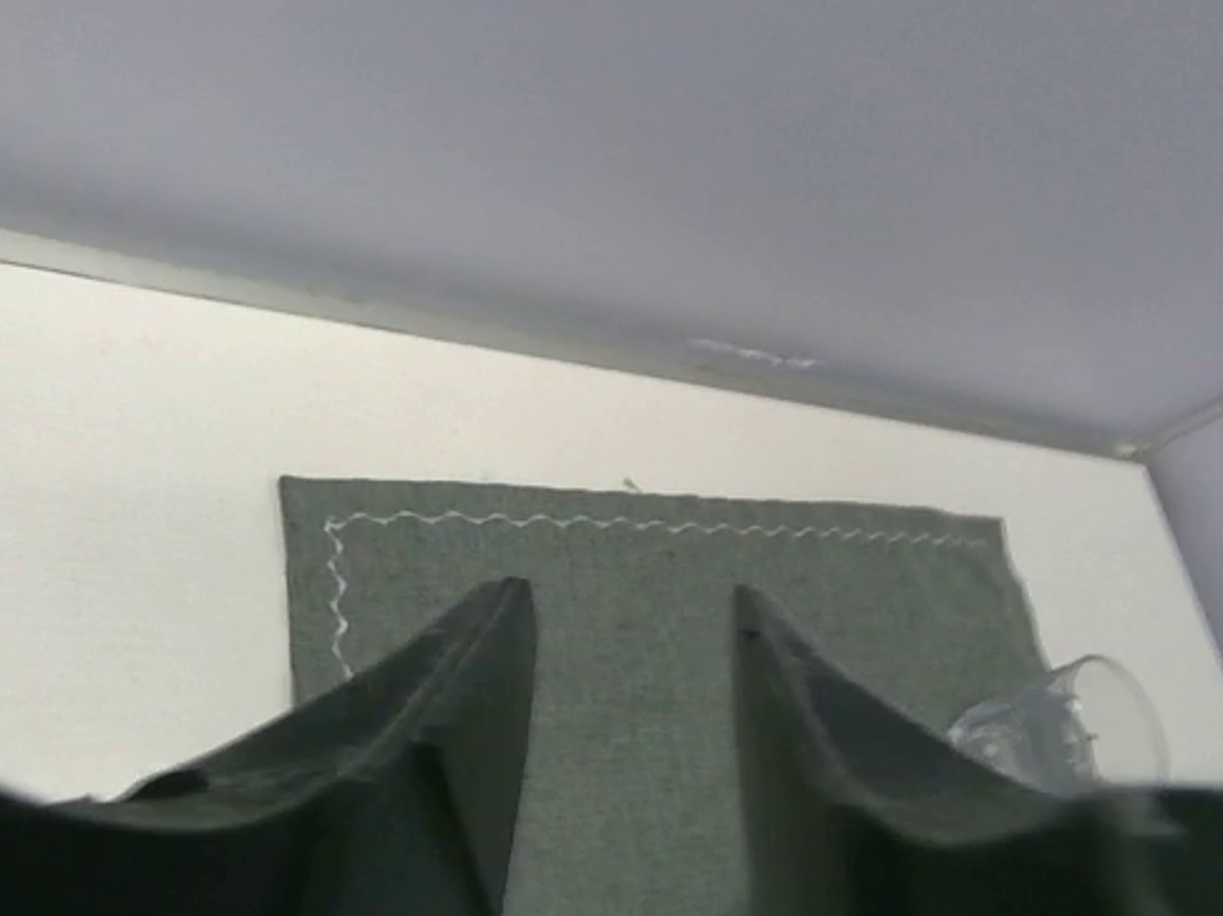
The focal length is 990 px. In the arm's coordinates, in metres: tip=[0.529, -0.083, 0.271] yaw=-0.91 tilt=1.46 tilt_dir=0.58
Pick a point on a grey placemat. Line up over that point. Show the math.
Grey placemat: pixel (625, 907)
Going straight down, the gripper lands at: (214, 864)
Error right in the image ≈ 0.167 m
Error up in the image ≈ 0.002 m
Image right, in the arm's axes = (cos(yaw), sin(yaw)) = (cos(-0.91), sin(-0.91)) = (0.614, -0.790)
Image up, in the arm's axes = (-sin(yaw), cos(yaw)) = (0.790, 0.614)
Move = error right * image right + error up * image up = 0.167 * (0.614, -0.790) + 0.002 * (0.790, 0.614) = (0.104, -0.131) m
New position = tip + move = (0.529, -0.083) + (0.104, -0.131) = (0.633, -0.214) m
Distance to move = sqrt(0.104^2 + (-0.131)^2) = 0.167 m
Lined up already (within 0.02 m)? 0.167 >= 0.02, so no
